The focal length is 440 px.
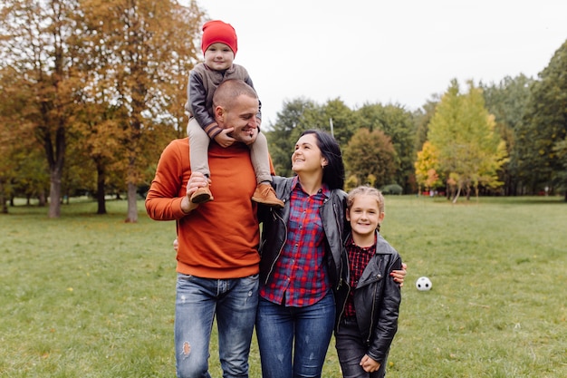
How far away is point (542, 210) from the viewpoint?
24.3 m

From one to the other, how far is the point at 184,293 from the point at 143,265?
25.8 feet

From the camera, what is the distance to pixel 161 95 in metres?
18.6

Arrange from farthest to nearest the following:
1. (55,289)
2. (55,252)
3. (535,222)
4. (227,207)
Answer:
(535,222), (55,252), (55,289), (227,207)

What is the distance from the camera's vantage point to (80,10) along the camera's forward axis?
64.4 feet

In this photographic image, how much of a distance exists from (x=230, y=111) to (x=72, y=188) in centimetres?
3593

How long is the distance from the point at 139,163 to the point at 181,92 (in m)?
3.47

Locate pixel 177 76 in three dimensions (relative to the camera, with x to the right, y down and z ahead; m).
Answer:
(-4.51, -4.80, 18.73)

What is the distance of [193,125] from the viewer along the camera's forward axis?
2602 millimetres

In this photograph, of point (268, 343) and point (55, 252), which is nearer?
point (268, 343)

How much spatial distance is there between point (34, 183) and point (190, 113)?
96.7ft

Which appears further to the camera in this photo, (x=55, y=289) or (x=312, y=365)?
(x=55, y=289)

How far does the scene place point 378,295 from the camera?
2770 millimetres

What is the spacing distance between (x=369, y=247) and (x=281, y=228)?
63 cm

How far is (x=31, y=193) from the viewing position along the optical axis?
118ft

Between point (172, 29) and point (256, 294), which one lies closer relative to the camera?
point (256, 294)

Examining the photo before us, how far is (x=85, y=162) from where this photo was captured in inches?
936

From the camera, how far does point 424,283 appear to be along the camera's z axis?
24.4ft

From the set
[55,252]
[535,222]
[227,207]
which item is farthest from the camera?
[535,222]

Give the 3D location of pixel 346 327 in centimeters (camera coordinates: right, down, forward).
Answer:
(41, 90, 283)

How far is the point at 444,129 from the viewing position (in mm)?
37875

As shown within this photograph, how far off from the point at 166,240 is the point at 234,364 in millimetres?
11805

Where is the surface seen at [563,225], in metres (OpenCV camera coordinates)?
(10.62, 1.37, 16.59)
